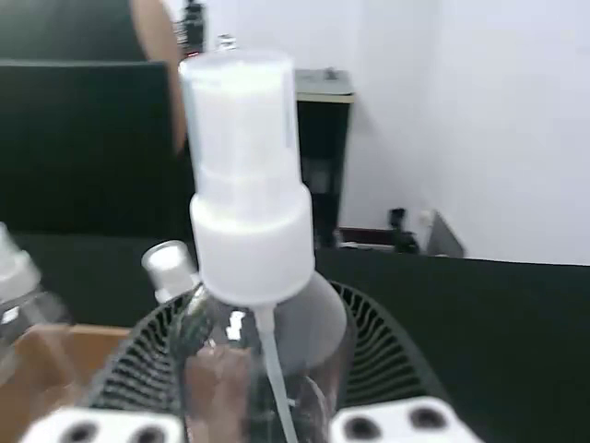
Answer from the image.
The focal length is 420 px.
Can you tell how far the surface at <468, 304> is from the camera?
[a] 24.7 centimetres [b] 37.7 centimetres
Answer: [b] 37.7 centimetres
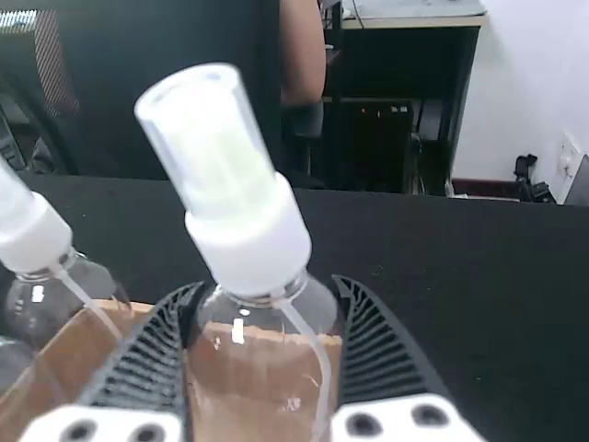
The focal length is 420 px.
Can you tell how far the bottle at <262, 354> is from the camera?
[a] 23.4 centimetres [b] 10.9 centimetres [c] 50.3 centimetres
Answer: [b] 10.9 centimetres
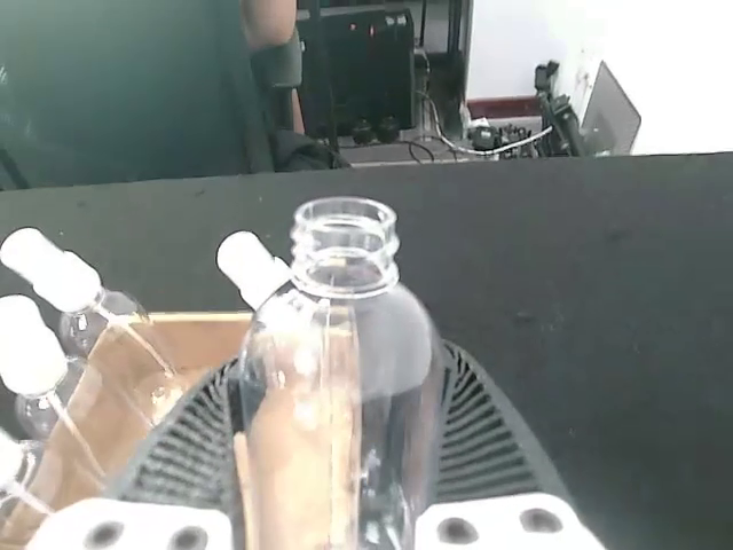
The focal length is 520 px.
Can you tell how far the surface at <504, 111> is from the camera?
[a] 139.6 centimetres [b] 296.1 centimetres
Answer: [a] 139.6 centimetres
